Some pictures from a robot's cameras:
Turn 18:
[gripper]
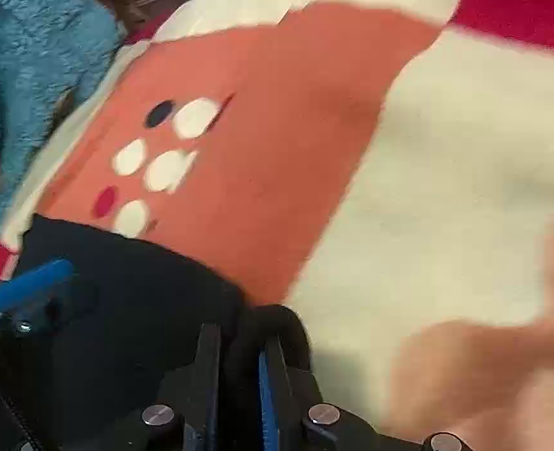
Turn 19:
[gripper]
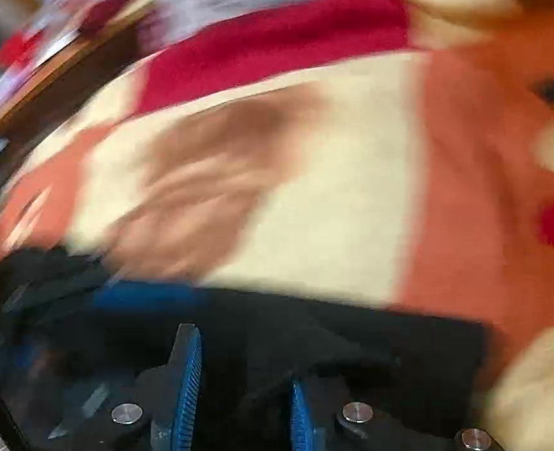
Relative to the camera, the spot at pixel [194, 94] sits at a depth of three hundred seventy-three millimetres.
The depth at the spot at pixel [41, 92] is one thousand nine millimetres.
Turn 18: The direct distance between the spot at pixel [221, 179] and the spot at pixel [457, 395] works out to one hundred thirty-seven millimetres.
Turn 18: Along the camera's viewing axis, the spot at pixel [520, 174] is one hundred nineteen millimetres out.
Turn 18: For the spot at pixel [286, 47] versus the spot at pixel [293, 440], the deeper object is the spot at pixel [286, 47].
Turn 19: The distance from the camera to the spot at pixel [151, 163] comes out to three hundred thirty-eight millimetres.
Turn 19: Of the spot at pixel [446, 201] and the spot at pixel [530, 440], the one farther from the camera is the spot at pixel [446, 201].
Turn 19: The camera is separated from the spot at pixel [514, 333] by one hundred fifty-five millimetres.
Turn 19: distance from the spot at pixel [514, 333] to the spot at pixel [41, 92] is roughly one thousand two hundred seventy-nine millimetres
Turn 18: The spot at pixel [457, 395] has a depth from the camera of one hundred nine millimetres.
